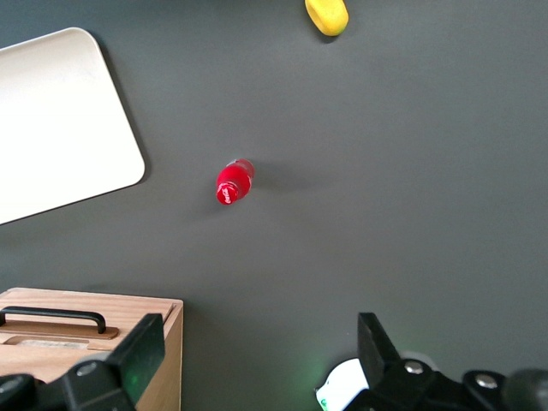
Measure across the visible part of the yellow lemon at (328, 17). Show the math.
Actual size ≈ 5.7 cm
Edge pixels: (311, 17), (348, 17)
Size in pixels = 348 − 311 = 37 px
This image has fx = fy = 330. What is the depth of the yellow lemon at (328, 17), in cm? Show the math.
Distance = focal length × actual size ÷ size in pixels = 330 × 5.7 ÷ 37 = 50.8 cm
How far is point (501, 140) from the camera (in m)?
0.60
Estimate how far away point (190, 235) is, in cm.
62.0
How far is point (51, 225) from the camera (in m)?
0.60
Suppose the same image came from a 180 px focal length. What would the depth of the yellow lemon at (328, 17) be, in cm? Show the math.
Distance = focal length × actual size ÷ size in pixels = 180 × 5.7 ÷ 37 = 27.7 cm
